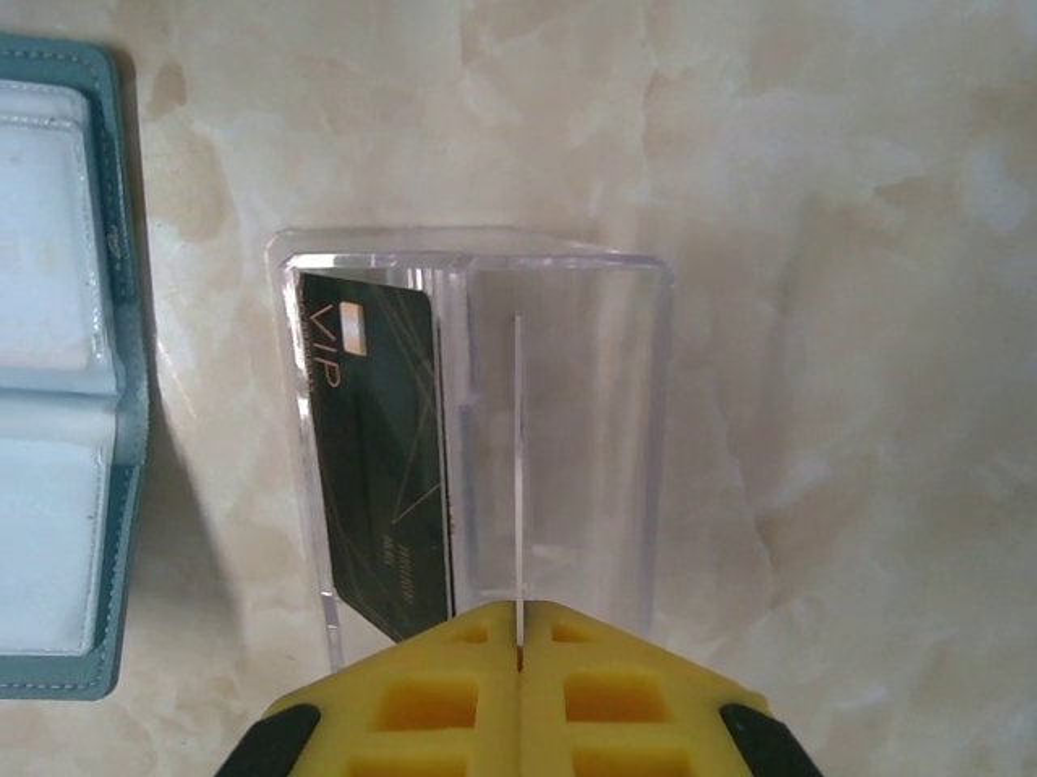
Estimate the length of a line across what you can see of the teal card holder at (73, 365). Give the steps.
Real size ≈ 15.3 cm
Edges: (74, 42), (74, 698)
Apparent size = 698 - 42 = 656 px
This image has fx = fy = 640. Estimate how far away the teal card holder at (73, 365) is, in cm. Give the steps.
Distance from the camera = focal length × real size / apparent size = 640 × 15.3 / 656 = 14.9 cm
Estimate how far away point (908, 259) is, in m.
0.165
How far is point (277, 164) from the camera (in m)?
0.151
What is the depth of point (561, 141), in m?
0.152
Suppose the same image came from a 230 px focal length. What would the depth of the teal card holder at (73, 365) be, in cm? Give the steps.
Distance from the camera = focal length × real size / apparent size = 230 × 15.3 / 656 = 5.4 cm
